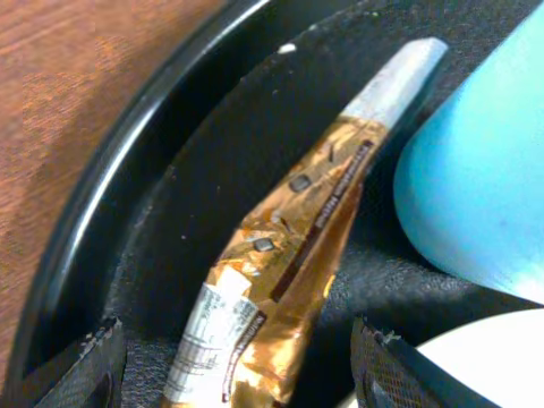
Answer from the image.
- the point at <13, 168> camera range (cm): 12.1
- the point at <498, 177> distance from viewpoint (cm): 7.1
- the point at <214, 116> depth (cm): 12.8
- farthest of the point at <441, 126> and the point at <289, 78>: point at <289, 78>
- camera depth of the point at <295, 74> (cm): 13.5
- direct distance the point at <290, 85>–the point at <13, 168> (cm): 10.3
- the point at <290, 85> distance from viewpoint (cm): 13.4
- point-to-point distance the point at <441, 126>–the point at <498, 177> (cm): 2.6
